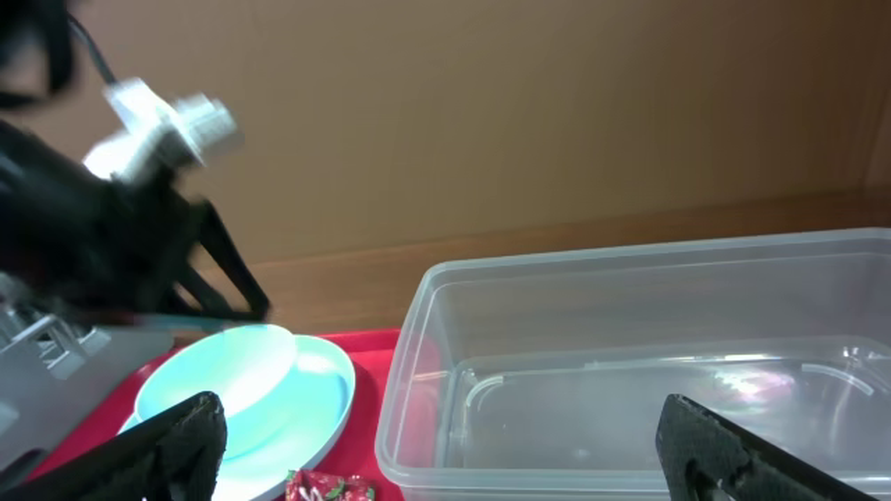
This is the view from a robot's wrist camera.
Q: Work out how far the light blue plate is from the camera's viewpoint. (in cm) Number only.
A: 34.2
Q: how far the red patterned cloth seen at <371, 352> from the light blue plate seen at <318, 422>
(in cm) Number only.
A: 8.9
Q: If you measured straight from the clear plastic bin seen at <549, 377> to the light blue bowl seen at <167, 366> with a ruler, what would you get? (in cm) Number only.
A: 31.4
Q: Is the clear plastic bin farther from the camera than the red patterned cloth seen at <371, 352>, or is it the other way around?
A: red patterned cloth
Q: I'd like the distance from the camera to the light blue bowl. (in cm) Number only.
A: 37.6
